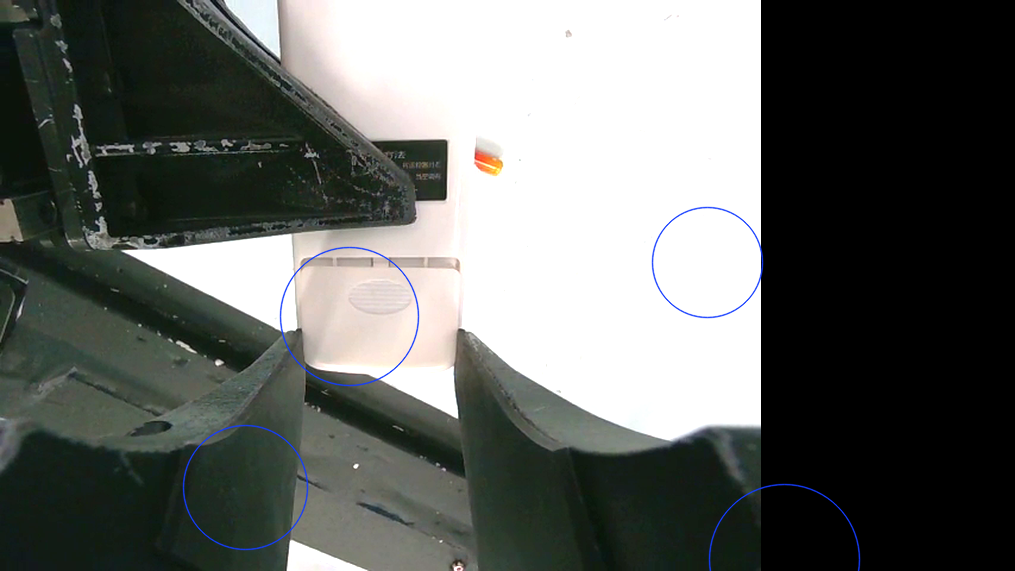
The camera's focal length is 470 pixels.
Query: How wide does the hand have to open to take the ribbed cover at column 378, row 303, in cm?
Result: 1.1 centimetres
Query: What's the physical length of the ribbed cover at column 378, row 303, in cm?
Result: 1.9 centimetres
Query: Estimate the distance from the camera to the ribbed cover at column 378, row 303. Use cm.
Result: 14.2 centimetres
